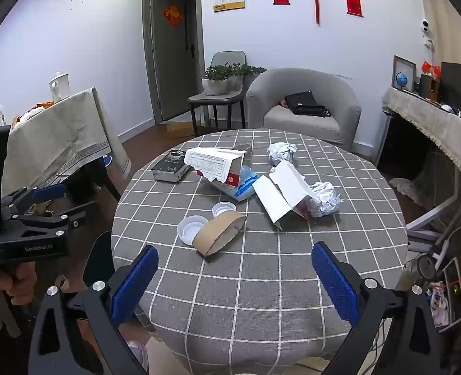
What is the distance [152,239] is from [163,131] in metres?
2.120

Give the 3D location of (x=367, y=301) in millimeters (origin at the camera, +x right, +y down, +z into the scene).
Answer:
(55, 45, 51)

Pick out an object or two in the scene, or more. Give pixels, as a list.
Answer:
- brown cardboard ring (219,233)

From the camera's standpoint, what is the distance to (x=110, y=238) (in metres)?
0.544

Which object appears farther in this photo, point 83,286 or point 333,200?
point 83,286

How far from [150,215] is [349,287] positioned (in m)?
0.255

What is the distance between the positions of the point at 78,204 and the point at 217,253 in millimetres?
1434

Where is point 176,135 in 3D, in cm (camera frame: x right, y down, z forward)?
(-56.1, -53.4, 188.9)

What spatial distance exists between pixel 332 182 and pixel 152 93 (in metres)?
2.533

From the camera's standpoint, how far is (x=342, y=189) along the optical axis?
10.99 inches

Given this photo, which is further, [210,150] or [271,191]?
[210,150]

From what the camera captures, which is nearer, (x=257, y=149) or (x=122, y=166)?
(x=257, y=149)

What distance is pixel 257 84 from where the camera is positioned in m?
1.078

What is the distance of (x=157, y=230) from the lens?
0.765 feet

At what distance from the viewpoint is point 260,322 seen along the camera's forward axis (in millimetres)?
137

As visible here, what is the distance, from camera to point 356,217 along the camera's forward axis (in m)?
0.227

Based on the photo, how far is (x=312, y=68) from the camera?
1.277 m

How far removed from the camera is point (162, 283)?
6.79 inches
